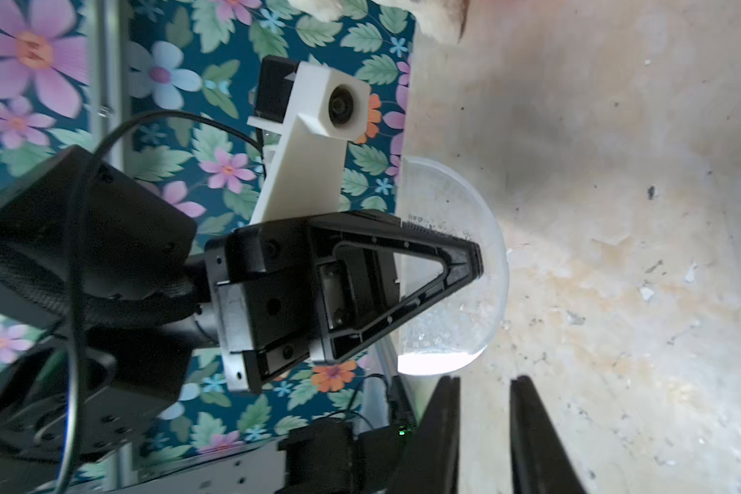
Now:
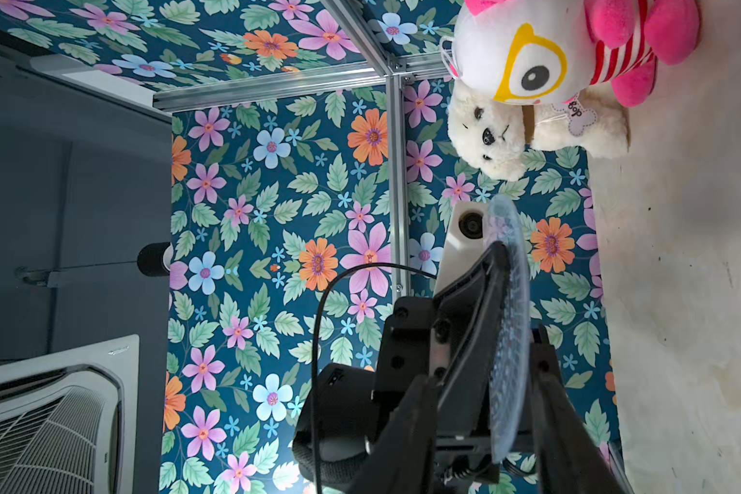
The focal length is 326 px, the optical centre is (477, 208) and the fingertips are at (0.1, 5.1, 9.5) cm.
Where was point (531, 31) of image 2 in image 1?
out of view
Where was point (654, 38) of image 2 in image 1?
out of view
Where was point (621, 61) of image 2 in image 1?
out of view
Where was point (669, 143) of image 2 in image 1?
[496, 52]
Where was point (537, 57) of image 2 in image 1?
out of view
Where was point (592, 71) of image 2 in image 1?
out of view
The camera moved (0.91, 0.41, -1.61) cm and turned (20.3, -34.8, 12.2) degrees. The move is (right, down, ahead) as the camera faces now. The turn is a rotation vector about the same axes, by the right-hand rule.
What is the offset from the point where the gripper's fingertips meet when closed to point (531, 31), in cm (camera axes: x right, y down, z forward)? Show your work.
Same point in image 1: out of view, so can't triangulate
Depth by eye ≈ 22.0 cm
Right of the camera ≈ 3.6 cm
Down from the camera ≈ -11.1 cm
From the fingertips = (right, down, depth) - fingertips = (3.6, -11.1, 22.0) - (0.1, 5.1, 9.5) = (3.5, -16.2, 12.5) cm
Is that point where the fingertips would close? no
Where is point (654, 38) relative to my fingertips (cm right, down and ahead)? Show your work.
Same point in image 1: out of view, so can't triangulate
Depth by eye ≈ 23.4 cm
Right of the camera ≈ 12.6 cm
Down from the camera ≈ -11.4 cm
From the fingertips = (right, down, depth) - fingertips = (12.6, -11.4, 23.4) - (0.1, 5.1, 9.5) = (12.5, -16.5, 13.9) cm
Is that point where the fingertips would close? no
